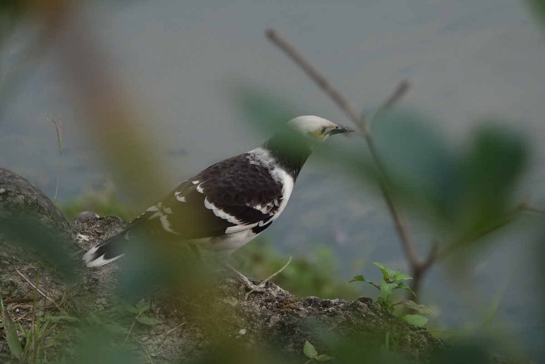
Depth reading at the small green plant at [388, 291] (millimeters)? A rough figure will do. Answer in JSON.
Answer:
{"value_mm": 719}
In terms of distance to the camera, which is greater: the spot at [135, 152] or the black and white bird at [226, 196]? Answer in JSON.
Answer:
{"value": "black and white bird at [226, 196]"}
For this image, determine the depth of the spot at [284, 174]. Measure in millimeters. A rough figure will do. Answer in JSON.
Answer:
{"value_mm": 833}
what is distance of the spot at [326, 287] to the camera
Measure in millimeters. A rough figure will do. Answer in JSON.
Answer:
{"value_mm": 1002}
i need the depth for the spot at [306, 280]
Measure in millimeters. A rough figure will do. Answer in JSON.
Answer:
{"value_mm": 1017}
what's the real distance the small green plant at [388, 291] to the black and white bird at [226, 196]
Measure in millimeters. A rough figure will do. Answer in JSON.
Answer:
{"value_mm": 178}
